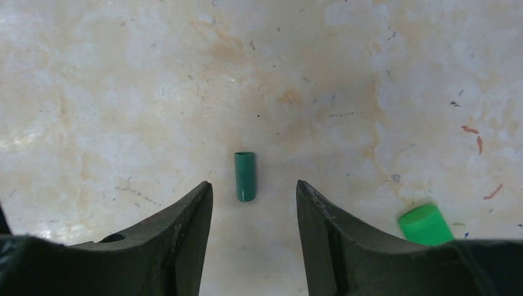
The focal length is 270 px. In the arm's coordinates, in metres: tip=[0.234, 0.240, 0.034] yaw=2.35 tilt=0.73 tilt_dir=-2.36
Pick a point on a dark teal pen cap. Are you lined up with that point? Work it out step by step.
Dark teal pen cap: at (244, 157)
Going straight down, the gripper lands at: (254, 178)
Gap right in the image ≈ -0.006 m
Gap up in the image ≈ 0.013 m
Image right, in the arm's axes = (cos(yaw), sin(yaw)) = (cos(2.35), sin(2.35)) = (-0.703, 0.711)
Image up, in the arm's axes = (-sin(yaw), cos(yaw)) = (-0.711, -0.703)
Move = gap right × image right + gap up × image up = -0.006 × (-0.703, 0.711) + 0.013 × (-0.711, -0.703) = (-0.005, -0.013) m
Target = tip + move = (0.234, 0.240) + (-0.005, -0.013) = (0.229, 0.227) m
Length of the move = √((-0.005)² + (-0.013)²) = 0.014 m
Lined up (within 0.02 m)? 0.014 < 0.02, so yes
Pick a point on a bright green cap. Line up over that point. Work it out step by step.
Bright green cap: at (424, 226)
Going straight down, the gripper lands at: (254, 178)
Gap right in the image ≈ 0.105 m
Gap up in the image ≈ -0.028 m
Image right, in the arm's axes = (cos(yaw), sin(yaw)) = (cos(2.35), sin(2.35)) = (-0.703, 0.711)
Image up, in the arm's axes = (-sin(yaw), cos(yaw)) = (-0.711, -0.703)
Move = gap right × image right + gap up × image up = 0.105 × (-0.703, 0.711) + (-0.028) × (-0.711, -0.703) = (-0.054, 0.094) m
Target = tip + move = (0.234, 0.240) + (-0.054, 0.094) = (0.180, 0.334) m
Length of the move = √((-0.054)² + 0.094²) = 0.108 m
Lined up already (within 0.02 m)? 0.108 ≥ 0.02, so no
